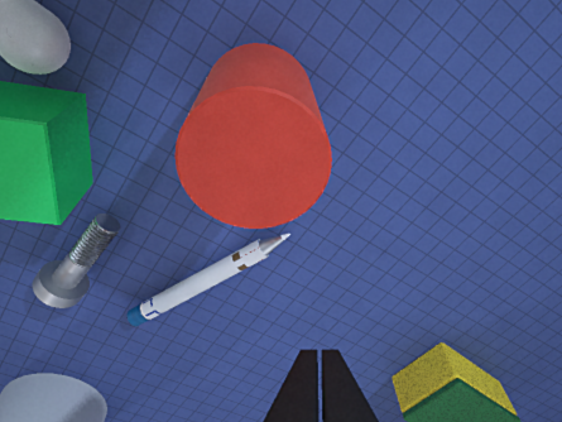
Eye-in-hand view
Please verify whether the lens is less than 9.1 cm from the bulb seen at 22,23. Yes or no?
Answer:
No
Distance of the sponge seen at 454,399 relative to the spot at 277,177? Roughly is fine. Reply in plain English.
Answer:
About 26 cm apart.
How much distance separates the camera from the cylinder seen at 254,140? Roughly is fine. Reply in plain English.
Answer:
Roughly 15 cm from the viewpoint.
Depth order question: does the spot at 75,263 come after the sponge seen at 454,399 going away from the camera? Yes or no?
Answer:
No
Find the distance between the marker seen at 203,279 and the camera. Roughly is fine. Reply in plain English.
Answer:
Maybe 28 cm.
